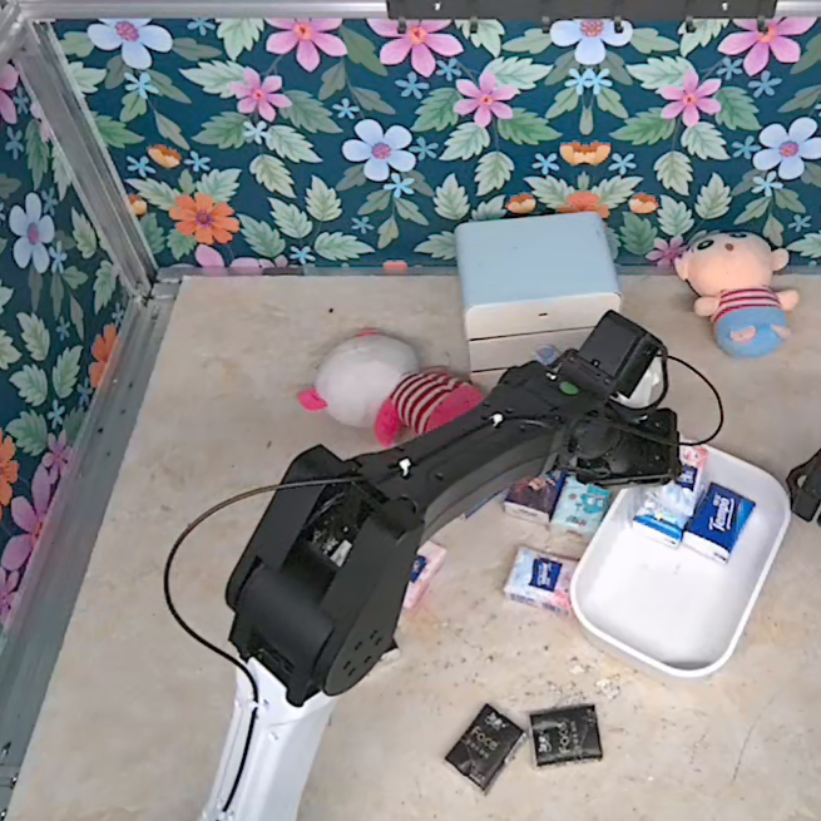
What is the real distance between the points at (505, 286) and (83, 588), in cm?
54.1
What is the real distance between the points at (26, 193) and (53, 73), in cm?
13.6
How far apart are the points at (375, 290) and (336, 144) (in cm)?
20.2
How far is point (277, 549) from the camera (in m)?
0.558
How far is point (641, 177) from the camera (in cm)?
115.5
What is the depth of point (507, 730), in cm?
83.4
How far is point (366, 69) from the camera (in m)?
1.031
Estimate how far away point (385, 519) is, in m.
0.537
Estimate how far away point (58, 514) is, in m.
1.057
